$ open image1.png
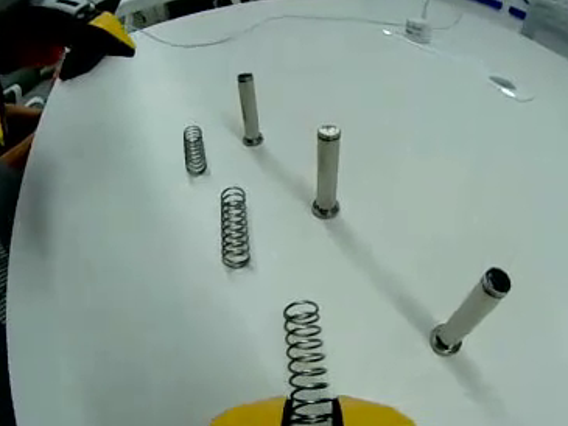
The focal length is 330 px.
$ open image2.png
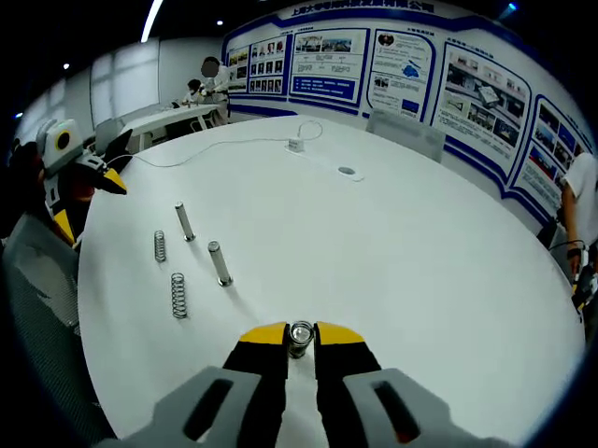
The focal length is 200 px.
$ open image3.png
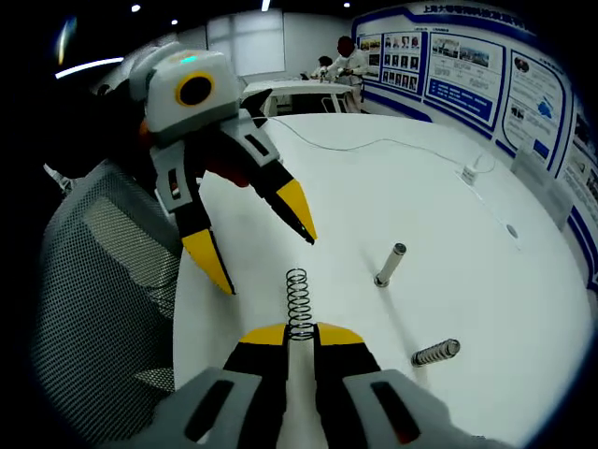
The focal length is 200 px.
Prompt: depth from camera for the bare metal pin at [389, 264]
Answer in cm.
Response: about 16.6 centimeters

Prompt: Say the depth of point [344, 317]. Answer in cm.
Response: about 17.0 centimeters

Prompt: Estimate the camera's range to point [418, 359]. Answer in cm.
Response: about 12.6 centimeters

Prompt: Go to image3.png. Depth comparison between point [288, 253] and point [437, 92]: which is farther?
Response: point [437, 92]

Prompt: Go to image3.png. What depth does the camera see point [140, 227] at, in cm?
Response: about 19.8 centimeters

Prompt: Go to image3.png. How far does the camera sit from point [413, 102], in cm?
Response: about 211.2 centimeters

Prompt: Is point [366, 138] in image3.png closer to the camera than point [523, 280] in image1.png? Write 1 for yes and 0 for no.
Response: 0

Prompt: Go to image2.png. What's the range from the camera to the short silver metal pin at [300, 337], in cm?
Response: about 11.3 centimeters

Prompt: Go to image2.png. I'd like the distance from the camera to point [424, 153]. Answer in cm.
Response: about 81.4 centimeters

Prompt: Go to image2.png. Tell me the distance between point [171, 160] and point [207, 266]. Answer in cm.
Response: about 44.5 centimeters

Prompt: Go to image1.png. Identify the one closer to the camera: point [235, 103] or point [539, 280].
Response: point [539, 280]

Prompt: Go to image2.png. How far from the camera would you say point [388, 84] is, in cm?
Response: about 147.1 centimeters

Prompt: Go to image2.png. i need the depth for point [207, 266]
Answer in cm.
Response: about 21.3 centimeters

